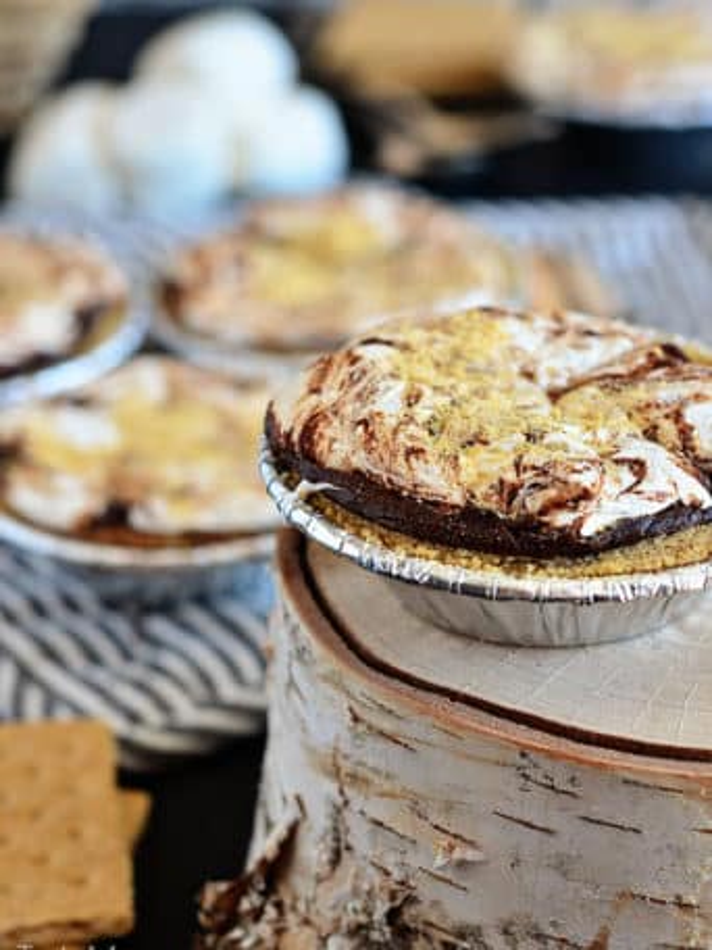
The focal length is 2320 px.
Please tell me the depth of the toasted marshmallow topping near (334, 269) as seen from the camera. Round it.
Estimated at 72 centimetres.
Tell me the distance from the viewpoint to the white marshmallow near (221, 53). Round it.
About 88 centimetres.
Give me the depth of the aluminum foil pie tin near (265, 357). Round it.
Its depth is about 68 centimetres.
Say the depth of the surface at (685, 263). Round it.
79 centimetres from the camera.
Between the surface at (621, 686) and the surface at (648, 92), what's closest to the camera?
The surface at (621, 686), it seems.
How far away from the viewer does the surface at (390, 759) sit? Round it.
It's 47 centimetres away.
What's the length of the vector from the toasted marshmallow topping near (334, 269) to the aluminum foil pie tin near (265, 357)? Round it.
Around 5 centimetres.
